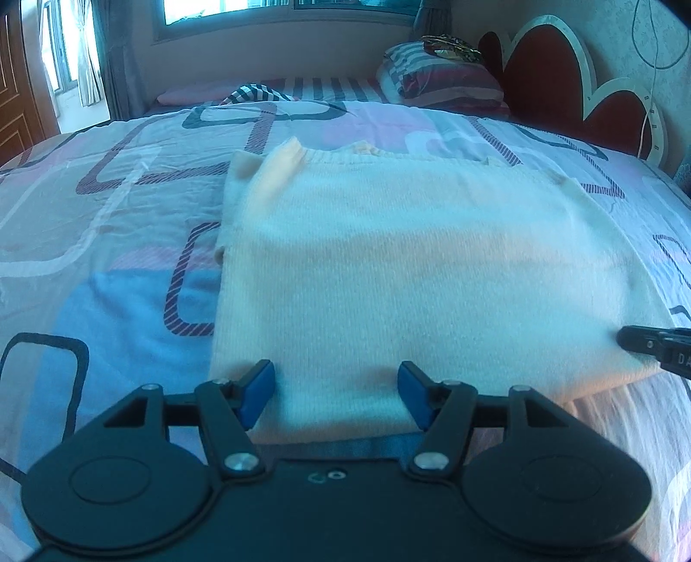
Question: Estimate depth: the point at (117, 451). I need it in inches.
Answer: around 2.1 in

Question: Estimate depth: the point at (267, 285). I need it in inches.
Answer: around 7.6 in

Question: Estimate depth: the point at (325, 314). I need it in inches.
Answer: around 7.1 in

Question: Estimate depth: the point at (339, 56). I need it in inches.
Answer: around 59.8 in

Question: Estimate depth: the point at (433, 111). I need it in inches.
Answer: around 18.2 in

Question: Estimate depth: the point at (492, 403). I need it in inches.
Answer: around 3.5 in

